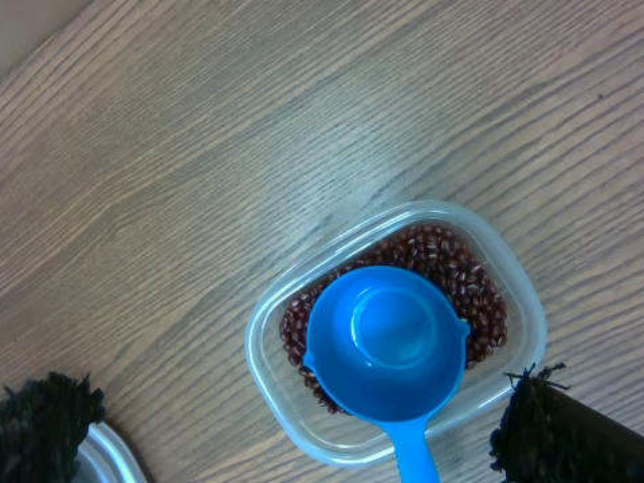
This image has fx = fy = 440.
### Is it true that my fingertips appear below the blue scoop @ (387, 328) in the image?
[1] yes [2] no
[1]

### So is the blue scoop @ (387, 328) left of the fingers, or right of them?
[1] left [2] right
[2]

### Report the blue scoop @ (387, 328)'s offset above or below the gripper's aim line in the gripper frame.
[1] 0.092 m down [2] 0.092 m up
[1]

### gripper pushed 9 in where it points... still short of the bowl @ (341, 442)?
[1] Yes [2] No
[2]

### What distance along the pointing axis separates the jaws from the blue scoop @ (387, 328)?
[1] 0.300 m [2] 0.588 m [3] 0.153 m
[3]

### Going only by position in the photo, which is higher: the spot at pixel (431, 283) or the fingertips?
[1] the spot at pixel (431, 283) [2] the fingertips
[1]

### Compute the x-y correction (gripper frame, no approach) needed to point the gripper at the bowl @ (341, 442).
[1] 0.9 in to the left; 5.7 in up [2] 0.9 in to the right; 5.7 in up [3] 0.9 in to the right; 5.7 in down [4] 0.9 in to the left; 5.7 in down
[3]

